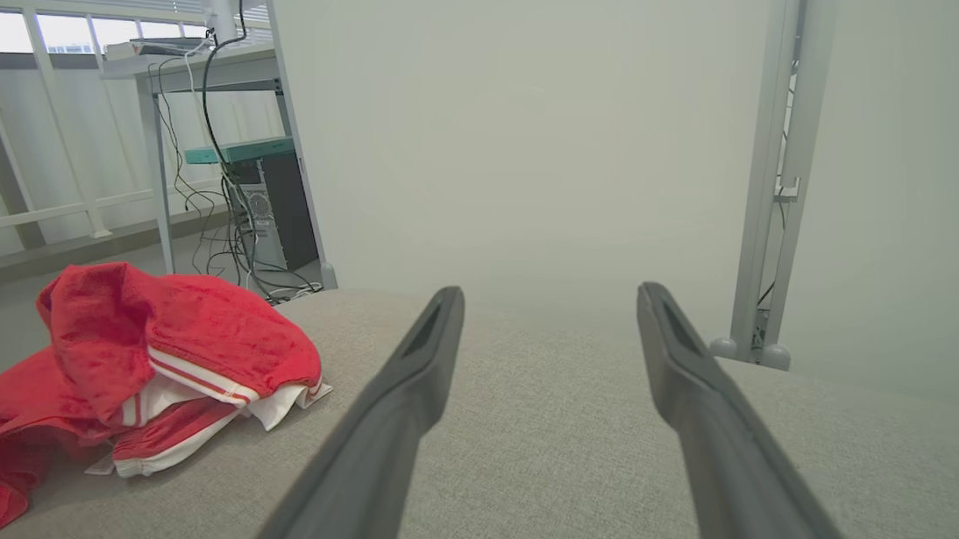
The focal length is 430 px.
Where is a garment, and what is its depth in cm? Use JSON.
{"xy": [159, 345], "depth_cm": 29.0}
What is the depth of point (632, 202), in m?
0.687
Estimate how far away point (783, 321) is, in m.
0.638
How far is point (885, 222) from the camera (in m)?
0.546
